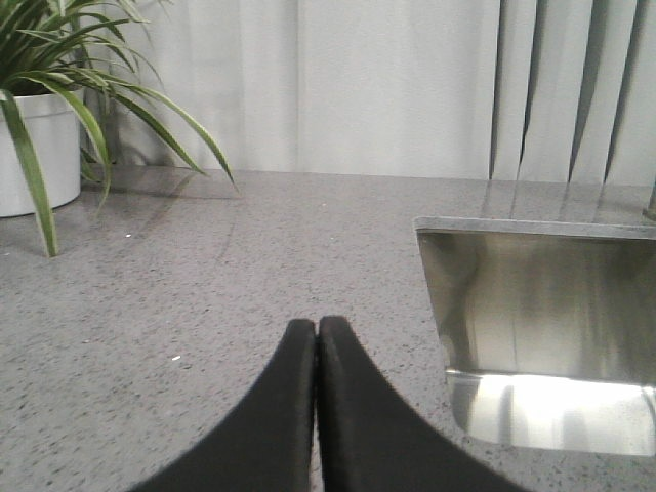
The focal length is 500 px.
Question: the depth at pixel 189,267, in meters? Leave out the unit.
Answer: 0.451

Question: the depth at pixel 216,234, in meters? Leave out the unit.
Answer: 0.529

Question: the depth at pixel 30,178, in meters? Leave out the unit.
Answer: 0.455

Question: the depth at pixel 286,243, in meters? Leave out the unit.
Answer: 0.509

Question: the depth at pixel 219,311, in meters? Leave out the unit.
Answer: 0.382

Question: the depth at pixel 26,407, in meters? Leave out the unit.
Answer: 0.281

